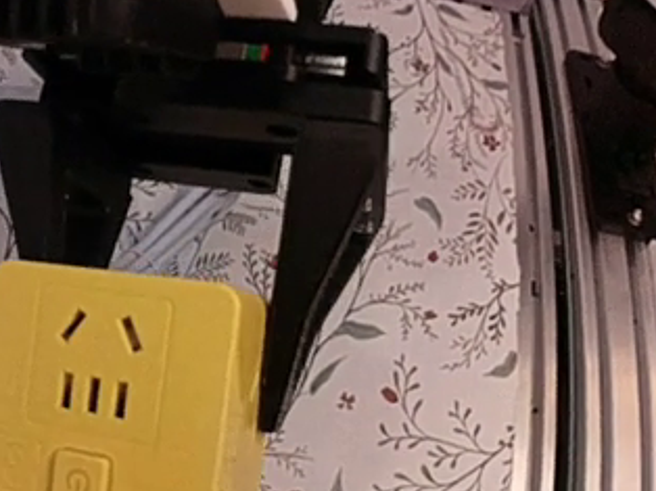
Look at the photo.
> how far between point [253, 439] and point [517, 381]
(in centimeters)
28.6cm
> Less than 24cm between the lens and point [460, 326]?
no
> quick check: point [122, 164] or point [253, 439] closer to cam?
point [253, 439]
> Please tell me whether point [322, 182] or point [648, 421] is farther from the camera.
point [648, 421]
> What is the distance between the camera and point [439, 289] (centimeters)?
44.8cm
> What depth does the camera see point [517, 381] at (centimeters)?
41.8cm
> Point [122, 164] and point [460, 326]: distance (centimeters)?
27.4cm
> How far off is point [322, 182] from point [648, 421] (centimeters)?
34.3cm
